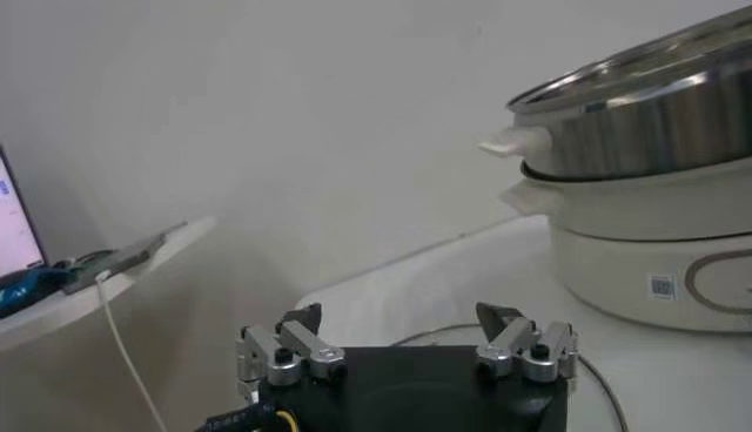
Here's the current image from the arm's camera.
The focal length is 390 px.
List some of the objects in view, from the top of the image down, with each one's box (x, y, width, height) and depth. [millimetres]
white electric cooker: [481, 7, 271, 325], 279 mm
stainless steel steamer pot: [482, 7, 270, 174], 247 mm
laptop screen: [0, 149, 45, 128], 626 mm
gray flat device: [62, 223, 122, 72], 391 mm

